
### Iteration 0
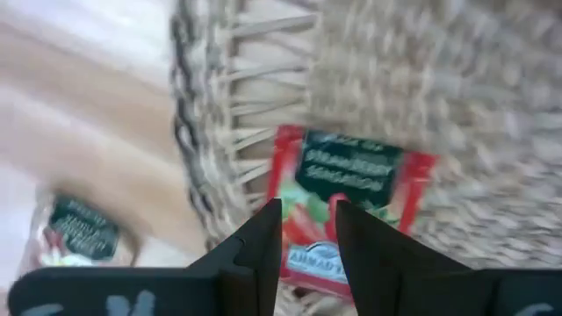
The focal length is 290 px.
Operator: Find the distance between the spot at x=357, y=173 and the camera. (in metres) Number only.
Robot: 0.118
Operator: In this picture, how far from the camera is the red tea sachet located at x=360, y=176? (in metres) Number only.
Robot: 0.118
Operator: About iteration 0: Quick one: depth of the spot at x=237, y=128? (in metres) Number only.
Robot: 0.132

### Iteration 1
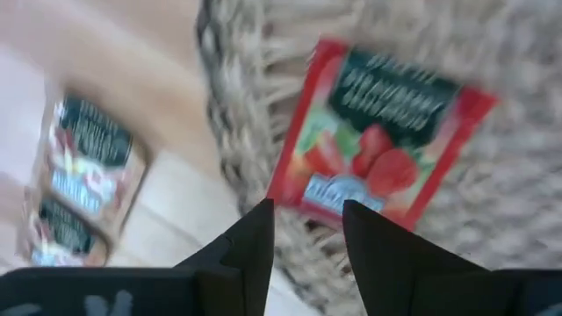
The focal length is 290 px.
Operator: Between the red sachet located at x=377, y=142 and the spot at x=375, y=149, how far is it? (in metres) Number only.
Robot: 0.003
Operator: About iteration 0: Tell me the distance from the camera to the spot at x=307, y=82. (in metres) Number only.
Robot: 0.123
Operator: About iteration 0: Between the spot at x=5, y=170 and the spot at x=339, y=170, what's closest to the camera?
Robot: spot at x=339, y=170

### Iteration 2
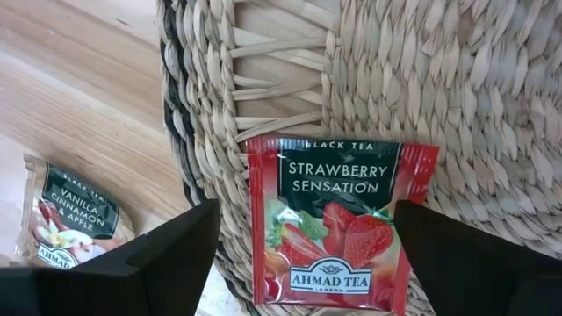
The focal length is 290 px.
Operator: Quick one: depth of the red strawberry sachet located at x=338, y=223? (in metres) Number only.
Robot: 0.104
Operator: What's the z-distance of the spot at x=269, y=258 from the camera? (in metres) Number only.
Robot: 0.112
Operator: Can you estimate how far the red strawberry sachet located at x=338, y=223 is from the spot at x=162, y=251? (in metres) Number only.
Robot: 0.062
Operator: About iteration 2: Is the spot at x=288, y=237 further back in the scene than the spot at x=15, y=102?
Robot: No.
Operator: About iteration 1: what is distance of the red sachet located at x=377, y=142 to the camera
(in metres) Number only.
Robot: 0.106

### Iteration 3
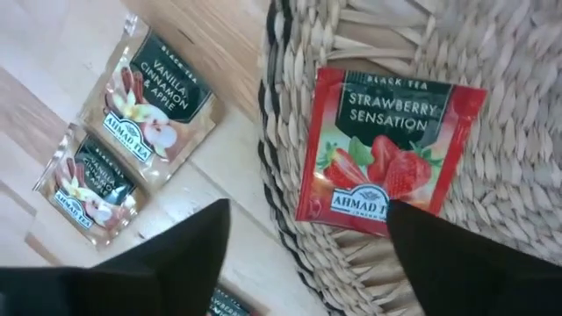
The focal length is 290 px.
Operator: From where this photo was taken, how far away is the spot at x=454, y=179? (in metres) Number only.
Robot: 0.126
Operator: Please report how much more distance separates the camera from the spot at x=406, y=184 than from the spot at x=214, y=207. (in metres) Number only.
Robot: 0.032
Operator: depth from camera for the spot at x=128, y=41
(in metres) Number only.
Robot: 0.147
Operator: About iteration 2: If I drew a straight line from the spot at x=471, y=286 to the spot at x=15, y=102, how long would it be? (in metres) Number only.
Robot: 0.188
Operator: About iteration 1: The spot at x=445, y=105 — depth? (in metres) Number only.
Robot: 0.099
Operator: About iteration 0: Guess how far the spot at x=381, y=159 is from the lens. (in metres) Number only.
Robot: 0.116
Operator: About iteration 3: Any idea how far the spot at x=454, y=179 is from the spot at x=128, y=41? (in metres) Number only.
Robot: 0.173
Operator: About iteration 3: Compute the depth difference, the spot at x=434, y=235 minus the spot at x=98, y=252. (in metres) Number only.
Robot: -0.138
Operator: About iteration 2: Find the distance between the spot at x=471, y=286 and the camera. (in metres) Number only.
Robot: 0.070
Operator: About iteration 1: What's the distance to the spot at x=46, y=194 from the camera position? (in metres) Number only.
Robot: 0.184
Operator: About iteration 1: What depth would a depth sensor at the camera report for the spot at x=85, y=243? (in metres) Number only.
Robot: 0.190
